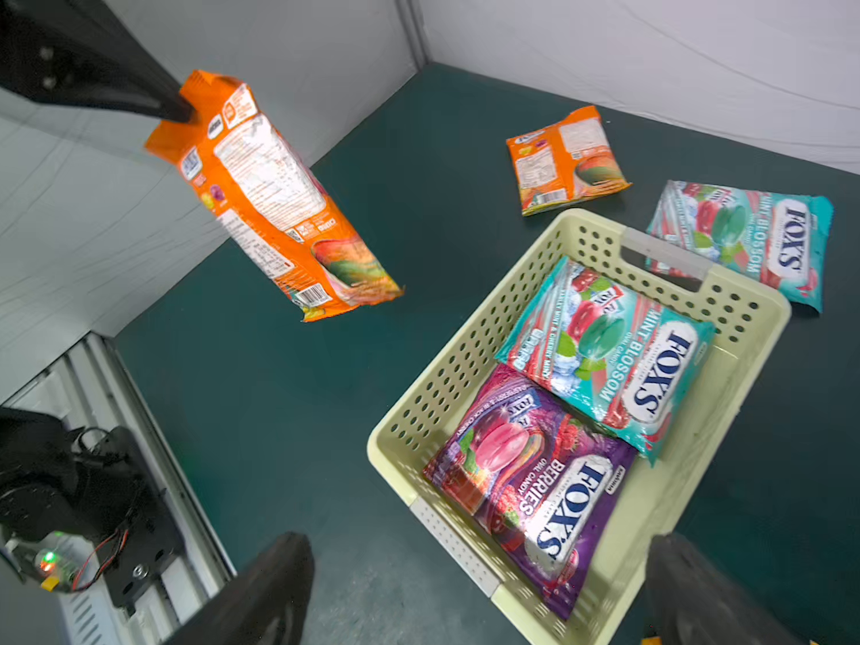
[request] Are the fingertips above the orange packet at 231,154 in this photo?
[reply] no
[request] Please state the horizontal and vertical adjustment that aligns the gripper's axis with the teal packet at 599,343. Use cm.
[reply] right by 11.6; down by 7.6
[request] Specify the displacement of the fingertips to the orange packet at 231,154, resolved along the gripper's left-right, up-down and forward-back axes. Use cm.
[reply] left by 16.4; up by 7.5; forward by 22.1
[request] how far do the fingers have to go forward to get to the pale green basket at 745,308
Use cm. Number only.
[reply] 24.9
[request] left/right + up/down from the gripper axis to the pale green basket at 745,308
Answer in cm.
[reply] right by 23.3; down by 4.0
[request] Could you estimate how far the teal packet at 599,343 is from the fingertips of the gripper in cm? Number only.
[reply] 29.0
